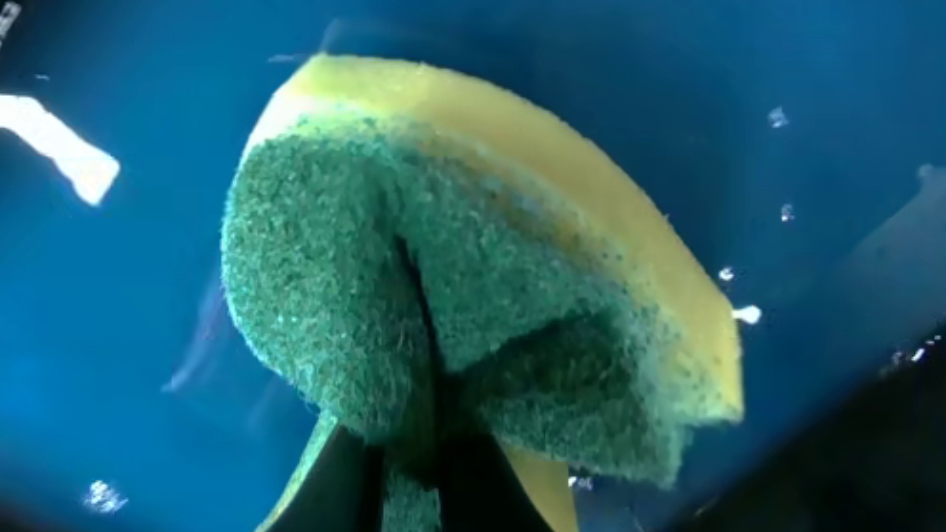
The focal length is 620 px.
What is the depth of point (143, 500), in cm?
14.4
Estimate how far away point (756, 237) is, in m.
0.119
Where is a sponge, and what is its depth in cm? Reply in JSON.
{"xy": [409, 168], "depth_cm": 6.9}
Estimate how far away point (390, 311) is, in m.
0.074
